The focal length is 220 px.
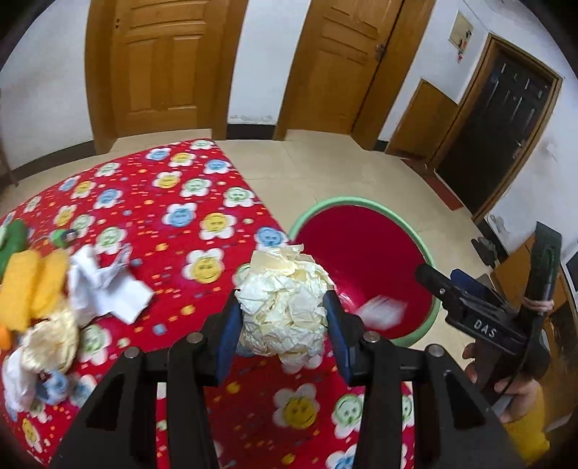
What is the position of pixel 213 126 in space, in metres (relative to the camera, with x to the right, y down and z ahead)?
(-0.496, -0.762, 1.311)

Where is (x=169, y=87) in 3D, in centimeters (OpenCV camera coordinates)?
(-79.3, -103.3, 109.3)

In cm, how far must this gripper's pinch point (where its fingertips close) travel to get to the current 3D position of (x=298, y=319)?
3.2

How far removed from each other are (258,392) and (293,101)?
1.597 m

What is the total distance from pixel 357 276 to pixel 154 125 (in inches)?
65.40

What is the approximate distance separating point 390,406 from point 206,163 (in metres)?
0.326

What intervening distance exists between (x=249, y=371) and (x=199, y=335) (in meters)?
0.096

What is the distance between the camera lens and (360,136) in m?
1.873

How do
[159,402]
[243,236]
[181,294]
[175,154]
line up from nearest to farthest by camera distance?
[159,402]
[181,294]
[243,236]
[175,154]

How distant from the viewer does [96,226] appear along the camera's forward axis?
18.5cm

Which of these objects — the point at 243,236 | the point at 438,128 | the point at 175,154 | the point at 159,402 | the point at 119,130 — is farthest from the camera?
the point at 438,128

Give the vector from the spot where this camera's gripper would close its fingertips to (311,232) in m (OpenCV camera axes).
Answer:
(0.040, -0.044, 0.218)

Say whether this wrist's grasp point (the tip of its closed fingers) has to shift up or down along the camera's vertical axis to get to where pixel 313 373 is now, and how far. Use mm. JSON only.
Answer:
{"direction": "down", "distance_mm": 71}

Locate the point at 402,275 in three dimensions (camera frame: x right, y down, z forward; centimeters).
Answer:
(20.8, 6.5, 35.5)

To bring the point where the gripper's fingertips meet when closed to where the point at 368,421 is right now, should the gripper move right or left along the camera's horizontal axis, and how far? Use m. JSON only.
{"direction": "right", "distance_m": 0.021}

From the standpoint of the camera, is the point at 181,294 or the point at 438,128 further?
the point at 438,128

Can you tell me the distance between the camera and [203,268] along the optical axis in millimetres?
190

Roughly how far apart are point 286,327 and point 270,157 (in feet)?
4.584

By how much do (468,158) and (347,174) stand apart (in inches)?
65.34

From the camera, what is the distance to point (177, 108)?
123.9 cm

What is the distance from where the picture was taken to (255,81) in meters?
1.127

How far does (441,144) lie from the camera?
191.4 centimetres

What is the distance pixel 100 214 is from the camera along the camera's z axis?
0.640ft

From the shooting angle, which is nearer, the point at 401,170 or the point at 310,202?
the point at 310,202

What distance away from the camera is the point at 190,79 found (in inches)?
43.48

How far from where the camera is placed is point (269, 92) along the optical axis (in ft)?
4.002

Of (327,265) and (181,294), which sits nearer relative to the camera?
(181,294)
